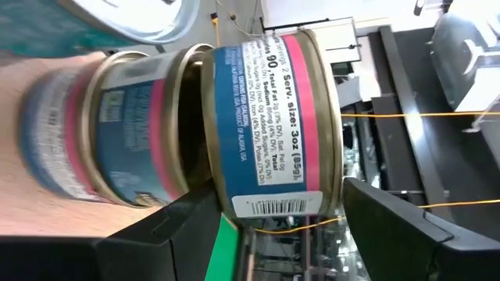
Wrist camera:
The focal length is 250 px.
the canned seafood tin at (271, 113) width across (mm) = 47
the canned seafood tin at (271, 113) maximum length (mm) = 70
